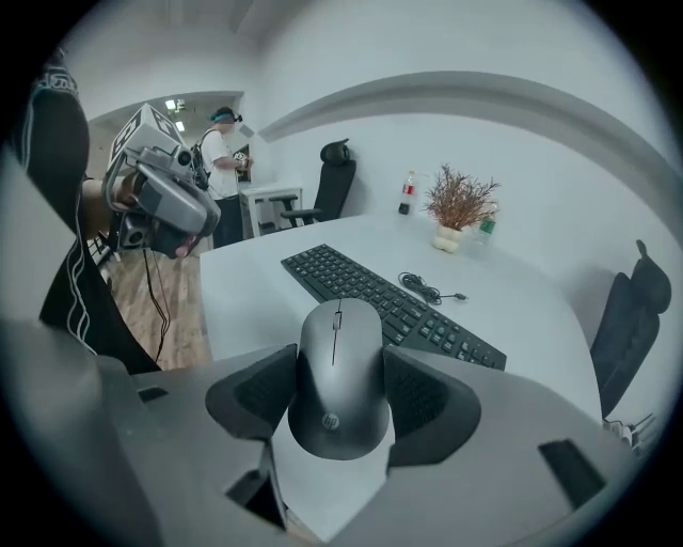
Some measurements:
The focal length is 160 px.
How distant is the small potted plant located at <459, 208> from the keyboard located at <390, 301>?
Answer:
around 39.6 cm
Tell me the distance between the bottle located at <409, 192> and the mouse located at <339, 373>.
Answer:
around 94.7 cm
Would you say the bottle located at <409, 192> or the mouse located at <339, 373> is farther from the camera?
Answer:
the bottle
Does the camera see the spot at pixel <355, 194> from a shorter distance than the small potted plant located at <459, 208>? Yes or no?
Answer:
no
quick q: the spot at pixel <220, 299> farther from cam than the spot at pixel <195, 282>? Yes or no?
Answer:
no
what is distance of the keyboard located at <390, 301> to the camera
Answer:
around 26.0 cm
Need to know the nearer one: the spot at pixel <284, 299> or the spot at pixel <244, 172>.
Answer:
the spot at pixel <284, 299>
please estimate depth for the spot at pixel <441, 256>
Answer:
around 45.4 cm
